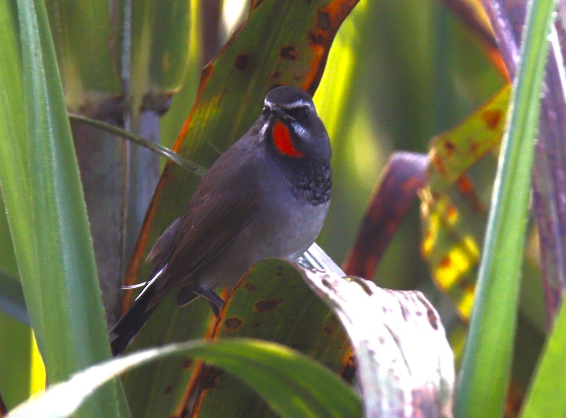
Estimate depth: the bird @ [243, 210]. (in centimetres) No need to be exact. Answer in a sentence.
From where the picture was taken, the bird @ [243, 210] is about 46 cm away.
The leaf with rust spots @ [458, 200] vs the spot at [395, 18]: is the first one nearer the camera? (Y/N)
Y
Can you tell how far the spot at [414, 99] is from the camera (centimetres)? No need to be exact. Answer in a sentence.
The distance from the camera to the spot at [414, 99] is 66 cm.
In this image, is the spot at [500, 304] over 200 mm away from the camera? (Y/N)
Y
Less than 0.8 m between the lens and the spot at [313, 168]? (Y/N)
Y
